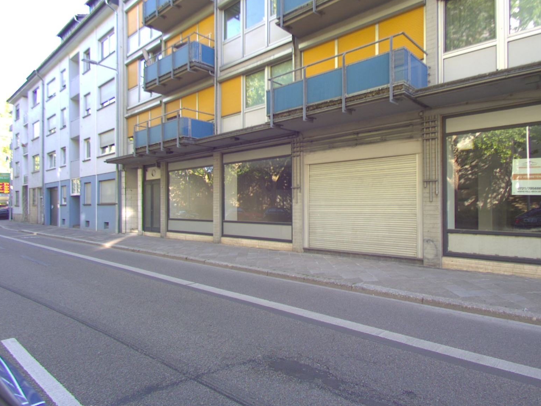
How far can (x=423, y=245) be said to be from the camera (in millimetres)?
7958

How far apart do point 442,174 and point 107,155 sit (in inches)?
725

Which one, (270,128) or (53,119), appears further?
(53,119)

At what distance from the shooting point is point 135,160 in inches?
662

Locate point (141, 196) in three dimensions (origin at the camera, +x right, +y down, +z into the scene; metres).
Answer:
(-6.39, -0.31, 17.53)

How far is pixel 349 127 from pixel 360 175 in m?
1.28

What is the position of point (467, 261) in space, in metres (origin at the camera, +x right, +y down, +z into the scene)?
(4.23, 1.22, 7.30)

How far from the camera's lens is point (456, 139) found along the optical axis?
323 inches

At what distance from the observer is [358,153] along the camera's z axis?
9.15 metres

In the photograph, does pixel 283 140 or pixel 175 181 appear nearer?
pixel 283 140

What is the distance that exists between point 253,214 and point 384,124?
477 inches

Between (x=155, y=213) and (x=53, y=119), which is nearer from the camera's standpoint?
(x=155, y=213)

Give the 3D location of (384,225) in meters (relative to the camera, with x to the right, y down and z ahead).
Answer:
(2.90, 0.54, 8.66)

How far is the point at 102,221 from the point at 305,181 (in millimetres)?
15353

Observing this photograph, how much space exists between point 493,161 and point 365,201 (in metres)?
5.63

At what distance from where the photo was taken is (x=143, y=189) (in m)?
17.5

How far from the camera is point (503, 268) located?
684 cm

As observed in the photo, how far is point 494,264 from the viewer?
22.8 feet

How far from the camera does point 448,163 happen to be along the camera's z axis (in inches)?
298

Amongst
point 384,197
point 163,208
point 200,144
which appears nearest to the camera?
point 384,197

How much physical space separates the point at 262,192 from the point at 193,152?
663 cm

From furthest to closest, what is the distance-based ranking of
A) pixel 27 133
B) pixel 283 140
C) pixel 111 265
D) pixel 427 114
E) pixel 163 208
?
pixel 27 133 → pixel 163 208 → pixel 283 140 → pixel 111 265 → pixel 427 114

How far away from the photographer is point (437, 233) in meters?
7.64
